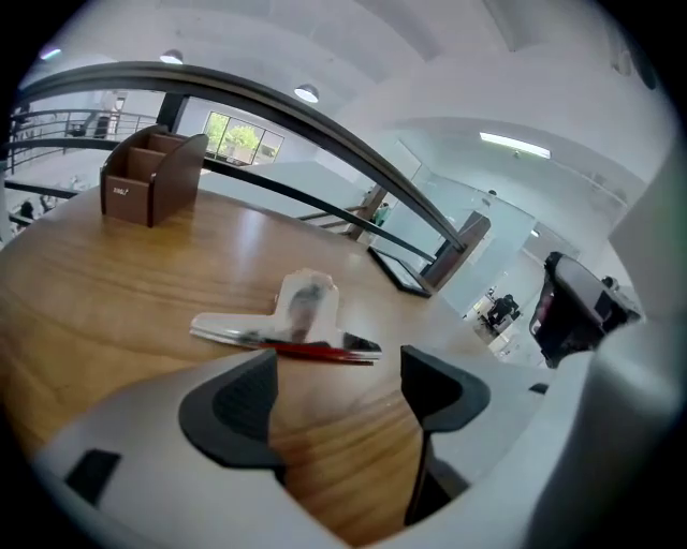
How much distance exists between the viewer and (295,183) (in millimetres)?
1606

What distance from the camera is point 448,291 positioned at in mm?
2775

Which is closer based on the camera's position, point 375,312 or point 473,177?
point 375,312

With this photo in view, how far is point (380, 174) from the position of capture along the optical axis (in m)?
0.49

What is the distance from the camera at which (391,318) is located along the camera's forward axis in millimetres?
266

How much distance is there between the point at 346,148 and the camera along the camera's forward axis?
1.321 ft

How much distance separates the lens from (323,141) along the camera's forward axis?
374 millimetres

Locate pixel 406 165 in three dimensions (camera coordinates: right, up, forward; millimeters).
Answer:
(1374, 2358, 3034)

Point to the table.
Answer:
[106, 291]

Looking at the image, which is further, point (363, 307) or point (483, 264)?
point (483, 264)

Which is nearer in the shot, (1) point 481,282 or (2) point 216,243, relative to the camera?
(2) point 216,243

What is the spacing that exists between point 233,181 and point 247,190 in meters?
0.17

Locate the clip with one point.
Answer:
(290, 321)

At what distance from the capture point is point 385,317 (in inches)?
10.26

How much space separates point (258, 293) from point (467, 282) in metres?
3.31

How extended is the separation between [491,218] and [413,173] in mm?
1934

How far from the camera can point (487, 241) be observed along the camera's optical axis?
7.531ft

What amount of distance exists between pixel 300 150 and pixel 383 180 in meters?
7.79

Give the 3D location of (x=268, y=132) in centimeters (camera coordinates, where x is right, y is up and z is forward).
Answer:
(-313.1, 593.7, 517.5)
